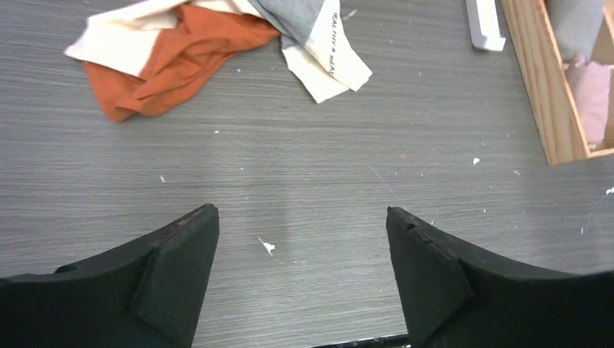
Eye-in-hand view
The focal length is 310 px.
The wooden tray at 553,104 is on the left or the right of the end effector? Return JSON. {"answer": "right"}
How much approach distance remains between the fingertips and the wooden tray at 553,104? In inches, please. Return JSON. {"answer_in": 9.7}
